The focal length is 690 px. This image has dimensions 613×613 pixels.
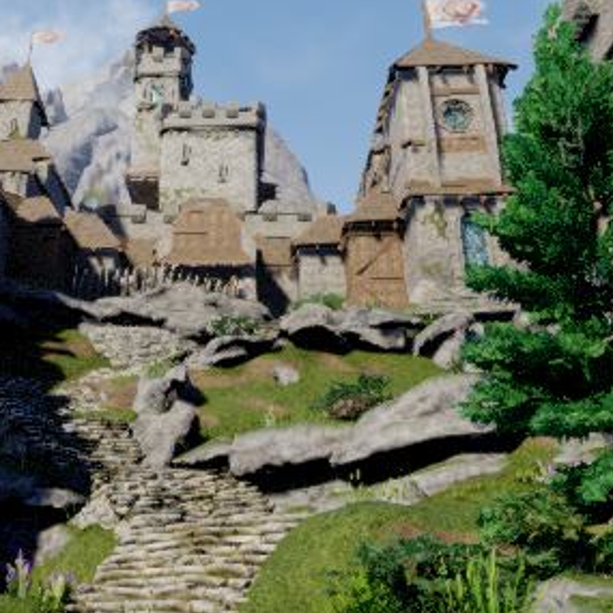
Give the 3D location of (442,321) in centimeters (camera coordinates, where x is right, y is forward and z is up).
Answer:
(510, 2828, -57)

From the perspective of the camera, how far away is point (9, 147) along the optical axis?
50.5 meters

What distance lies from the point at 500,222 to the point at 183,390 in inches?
584

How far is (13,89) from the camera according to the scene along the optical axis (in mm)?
55286

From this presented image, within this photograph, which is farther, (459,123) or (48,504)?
(459,123)

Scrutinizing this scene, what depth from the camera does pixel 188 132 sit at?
2796 inches

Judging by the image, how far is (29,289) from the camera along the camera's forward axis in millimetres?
32229

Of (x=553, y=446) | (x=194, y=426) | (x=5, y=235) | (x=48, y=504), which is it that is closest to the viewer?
(x=553, y=446)

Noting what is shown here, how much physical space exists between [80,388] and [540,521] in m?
19.8

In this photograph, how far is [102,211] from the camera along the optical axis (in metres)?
60.6

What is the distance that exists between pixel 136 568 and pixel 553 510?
24.5 ft

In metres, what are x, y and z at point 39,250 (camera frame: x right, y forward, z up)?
(-16.40, 39.98, 3.41)

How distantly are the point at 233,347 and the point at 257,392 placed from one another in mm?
3202

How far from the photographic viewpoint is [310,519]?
11015 mm

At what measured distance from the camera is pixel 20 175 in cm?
4523

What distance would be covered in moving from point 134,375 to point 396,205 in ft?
77.1

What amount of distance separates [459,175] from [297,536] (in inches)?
1295

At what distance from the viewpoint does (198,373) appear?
25635mm

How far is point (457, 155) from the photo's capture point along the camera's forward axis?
4100 cm

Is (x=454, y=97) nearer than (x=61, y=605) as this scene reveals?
No

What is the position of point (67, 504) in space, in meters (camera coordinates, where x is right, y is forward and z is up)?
(-5.49, 15.14, -4.51)

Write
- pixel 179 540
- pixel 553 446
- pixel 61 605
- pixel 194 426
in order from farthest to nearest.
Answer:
1. pixel 194 426
2. pixel 553 446
3. pixel 179 540
4. pixel 61 605

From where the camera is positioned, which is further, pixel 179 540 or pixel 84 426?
pixel 84 426
